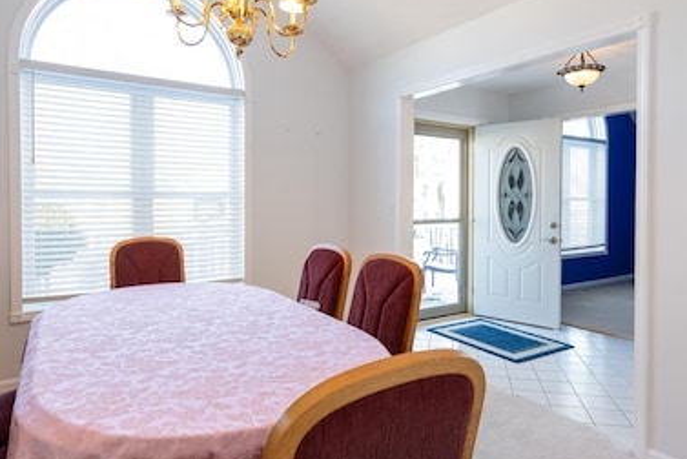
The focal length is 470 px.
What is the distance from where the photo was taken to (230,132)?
3880 millimetres

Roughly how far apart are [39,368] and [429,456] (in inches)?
46.7

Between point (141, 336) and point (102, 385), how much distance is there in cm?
45

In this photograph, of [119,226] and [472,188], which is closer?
[119,226]

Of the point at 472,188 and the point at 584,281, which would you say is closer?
the point at 472,188

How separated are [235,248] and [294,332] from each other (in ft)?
7.55

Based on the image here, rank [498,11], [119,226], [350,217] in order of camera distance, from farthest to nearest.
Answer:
[350,217] > [119,226] > [498,11]

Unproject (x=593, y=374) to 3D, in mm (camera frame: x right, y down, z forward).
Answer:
(1851, 1059, 3379)

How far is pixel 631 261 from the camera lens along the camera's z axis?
7061 mm

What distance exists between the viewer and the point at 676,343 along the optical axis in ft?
6.90

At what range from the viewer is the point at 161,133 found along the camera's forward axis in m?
3.62

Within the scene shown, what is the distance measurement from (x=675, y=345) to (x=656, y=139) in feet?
3.20

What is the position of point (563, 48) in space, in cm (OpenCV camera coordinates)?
(125, -102, 249)

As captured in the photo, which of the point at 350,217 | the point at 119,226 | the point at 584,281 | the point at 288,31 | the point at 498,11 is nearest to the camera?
the point at 288,31

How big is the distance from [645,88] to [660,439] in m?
1.69

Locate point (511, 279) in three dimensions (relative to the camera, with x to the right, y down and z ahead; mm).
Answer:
(1737, 503, 4711)

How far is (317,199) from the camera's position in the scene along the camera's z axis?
4.27 m

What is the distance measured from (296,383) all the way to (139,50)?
314 cm

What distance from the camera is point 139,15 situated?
353 cm

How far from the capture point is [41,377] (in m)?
1.35

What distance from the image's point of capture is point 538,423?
105 inches

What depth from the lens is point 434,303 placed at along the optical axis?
514 cm

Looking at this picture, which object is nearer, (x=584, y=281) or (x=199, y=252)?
(x=199, y=252)
